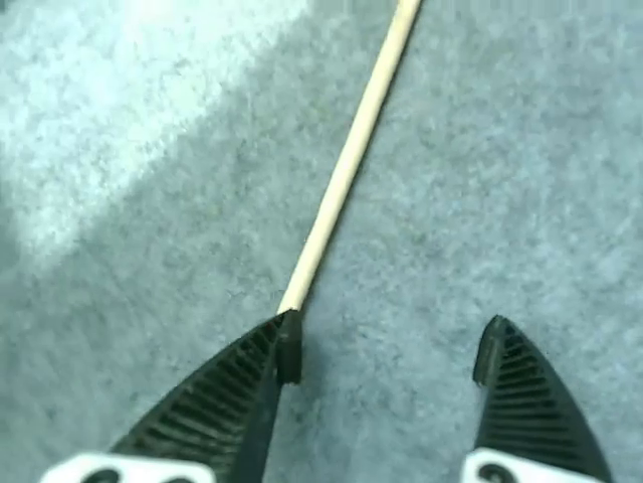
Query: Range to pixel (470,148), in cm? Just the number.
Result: 12.2
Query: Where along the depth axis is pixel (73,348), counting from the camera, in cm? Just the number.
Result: 13.6
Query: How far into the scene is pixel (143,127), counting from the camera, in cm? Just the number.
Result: 13.7
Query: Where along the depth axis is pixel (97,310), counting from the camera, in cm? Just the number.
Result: 13.6
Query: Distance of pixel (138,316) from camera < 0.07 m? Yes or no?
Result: No
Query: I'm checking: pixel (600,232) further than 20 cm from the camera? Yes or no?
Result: No
